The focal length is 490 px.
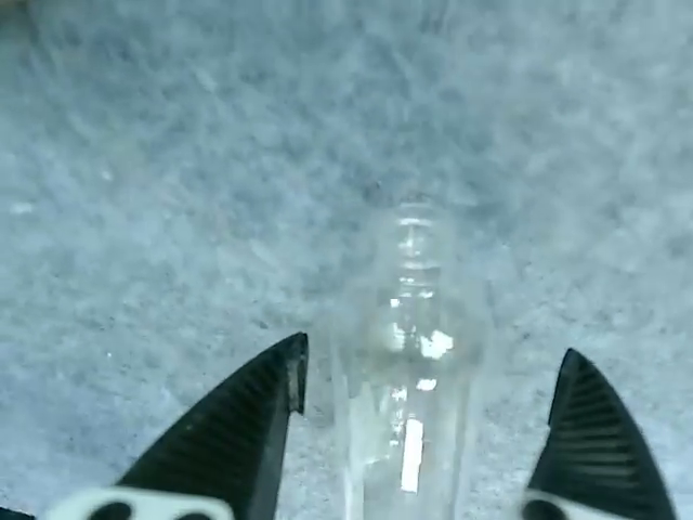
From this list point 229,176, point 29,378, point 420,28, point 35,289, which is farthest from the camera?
point 29,378

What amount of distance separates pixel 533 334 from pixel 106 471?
0.574 ft

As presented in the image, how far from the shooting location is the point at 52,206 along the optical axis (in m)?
0.135

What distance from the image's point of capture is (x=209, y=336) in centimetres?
15.5

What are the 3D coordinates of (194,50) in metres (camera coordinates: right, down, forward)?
(-0.037, -0.047, 0.111)

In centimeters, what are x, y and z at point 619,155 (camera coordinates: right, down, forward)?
(6.1, -2.5, 11.5)

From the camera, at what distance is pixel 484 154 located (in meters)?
0.118

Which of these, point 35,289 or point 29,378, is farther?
point 29,378

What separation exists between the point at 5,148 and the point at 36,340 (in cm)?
6.8

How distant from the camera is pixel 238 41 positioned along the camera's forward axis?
0.109 m

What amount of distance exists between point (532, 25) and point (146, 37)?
0.277 feet

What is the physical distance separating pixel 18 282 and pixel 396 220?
0.117m

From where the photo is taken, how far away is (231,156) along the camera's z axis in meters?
0.123

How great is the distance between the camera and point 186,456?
8.3cm

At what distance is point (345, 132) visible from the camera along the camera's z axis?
0.386 ft

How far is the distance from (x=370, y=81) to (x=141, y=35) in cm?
5.3

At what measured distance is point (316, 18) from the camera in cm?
10.6

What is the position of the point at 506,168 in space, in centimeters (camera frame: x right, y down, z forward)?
(3.6, -2.2, 11.9)

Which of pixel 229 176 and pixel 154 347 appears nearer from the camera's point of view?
pixel 229 176

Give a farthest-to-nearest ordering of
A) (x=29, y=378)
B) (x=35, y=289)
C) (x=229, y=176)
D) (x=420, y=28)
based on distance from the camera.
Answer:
(x=29, y=378)
(x=35, y=289)
(x=229, y=176)
(x=420, y=28)

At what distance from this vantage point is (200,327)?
0.154 m

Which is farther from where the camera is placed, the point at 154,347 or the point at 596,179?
the point at 154,347

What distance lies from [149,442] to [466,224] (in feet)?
0.476
